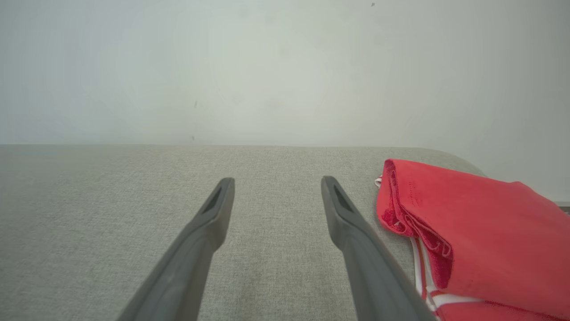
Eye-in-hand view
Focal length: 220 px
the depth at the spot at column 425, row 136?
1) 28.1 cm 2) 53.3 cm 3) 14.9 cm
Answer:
2
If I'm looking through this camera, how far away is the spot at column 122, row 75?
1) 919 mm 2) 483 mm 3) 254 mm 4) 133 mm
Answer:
2
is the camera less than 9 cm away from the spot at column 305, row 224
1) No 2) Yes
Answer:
1
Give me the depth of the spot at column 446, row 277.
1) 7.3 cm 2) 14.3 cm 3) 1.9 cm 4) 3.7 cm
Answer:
2
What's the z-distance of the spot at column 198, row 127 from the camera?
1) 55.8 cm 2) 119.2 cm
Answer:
1
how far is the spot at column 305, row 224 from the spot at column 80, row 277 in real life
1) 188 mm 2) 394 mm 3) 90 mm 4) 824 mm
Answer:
1
